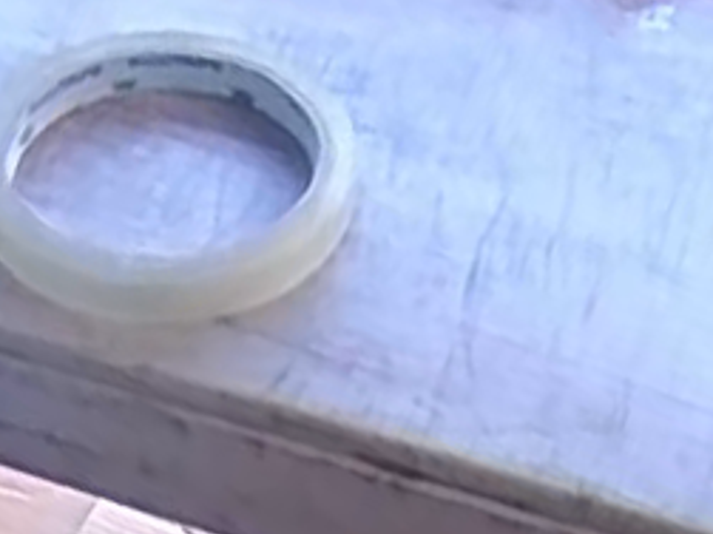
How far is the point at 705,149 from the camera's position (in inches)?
16.60

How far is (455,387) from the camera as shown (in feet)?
1.18

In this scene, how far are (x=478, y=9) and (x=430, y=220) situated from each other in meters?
0.08

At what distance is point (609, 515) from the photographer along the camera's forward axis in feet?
1.13

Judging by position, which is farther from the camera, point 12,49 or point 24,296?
point 12,49

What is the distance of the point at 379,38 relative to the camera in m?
0.44

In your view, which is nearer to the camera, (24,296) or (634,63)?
(24,296)

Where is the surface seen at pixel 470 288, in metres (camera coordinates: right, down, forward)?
(0.025, 0.005, 0.380)

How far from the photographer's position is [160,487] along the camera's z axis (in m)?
0.38

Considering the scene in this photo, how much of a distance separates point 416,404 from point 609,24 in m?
0.15

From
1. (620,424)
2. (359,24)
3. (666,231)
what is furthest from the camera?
(359,24)

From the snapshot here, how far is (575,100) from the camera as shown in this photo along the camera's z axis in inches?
16.97

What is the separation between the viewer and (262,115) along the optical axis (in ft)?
1.35

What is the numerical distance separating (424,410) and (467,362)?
1.6 cm

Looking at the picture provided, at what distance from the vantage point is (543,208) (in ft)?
1.32

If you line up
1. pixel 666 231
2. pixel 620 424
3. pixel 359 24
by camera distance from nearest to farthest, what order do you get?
pixel 620 424
pixel 666 231
pixel 359 24

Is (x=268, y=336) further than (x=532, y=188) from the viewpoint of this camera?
No

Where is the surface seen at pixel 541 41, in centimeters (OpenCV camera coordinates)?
(4.9, -6.0, 44.5)

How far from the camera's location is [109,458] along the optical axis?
375mm

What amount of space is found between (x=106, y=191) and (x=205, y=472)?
0.07 metres

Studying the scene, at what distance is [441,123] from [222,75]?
0.06 meters

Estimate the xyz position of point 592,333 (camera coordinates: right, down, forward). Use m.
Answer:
(0.051, 0.014, 0.374)

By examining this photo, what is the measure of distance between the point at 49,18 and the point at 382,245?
118mm
